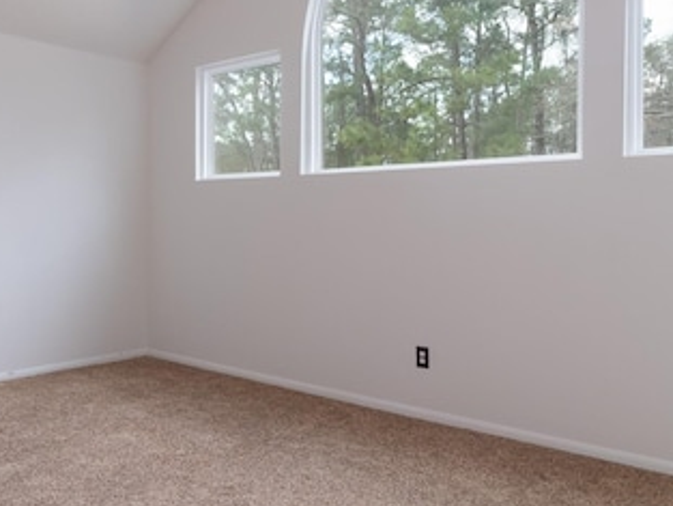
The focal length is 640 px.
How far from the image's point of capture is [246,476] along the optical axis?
8.68 ft

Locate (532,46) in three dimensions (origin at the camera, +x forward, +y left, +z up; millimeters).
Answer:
(3245, -951, 1025)

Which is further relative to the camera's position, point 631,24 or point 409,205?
point 409,205

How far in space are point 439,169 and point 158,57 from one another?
2.61 m

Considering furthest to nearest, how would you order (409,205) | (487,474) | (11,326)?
(11,326), (409,205), (487,474)

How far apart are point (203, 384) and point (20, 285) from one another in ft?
4.69

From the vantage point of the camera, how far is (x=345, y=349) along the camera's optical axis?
3.82 meters

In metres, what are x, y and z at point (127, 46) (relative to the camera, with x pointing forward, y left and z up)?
(4.61, 1.57, 1.54)

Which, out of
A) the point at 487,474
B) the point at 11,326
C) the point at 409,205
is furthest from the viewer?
the point at 11,326

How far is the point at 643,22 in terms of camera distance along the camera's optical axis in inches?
115

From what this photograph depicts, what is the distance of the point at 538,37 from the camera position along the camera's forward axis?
3.22 m

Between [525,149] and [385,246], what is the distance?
0.89m

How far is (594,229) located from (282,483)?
175cm

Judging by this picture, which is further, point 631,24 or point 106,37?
point 106,37

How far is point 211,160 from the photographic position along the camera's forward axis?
464 cm

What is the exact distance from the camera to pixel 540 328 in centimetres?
313

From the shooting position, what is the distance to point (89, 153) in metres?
4.55

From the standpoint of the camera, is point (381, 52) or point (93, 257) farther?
point (93, 257)

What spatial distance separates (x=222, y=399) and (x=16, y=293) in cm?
165

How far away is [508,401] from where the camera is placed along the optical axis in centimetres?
324

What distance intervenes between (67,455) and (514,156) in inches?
101

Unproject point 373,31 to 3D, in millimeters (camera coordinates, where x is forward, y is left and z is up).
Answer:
(3793, -202, 1315)

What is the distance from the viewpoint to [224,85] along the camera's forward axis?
4566mm
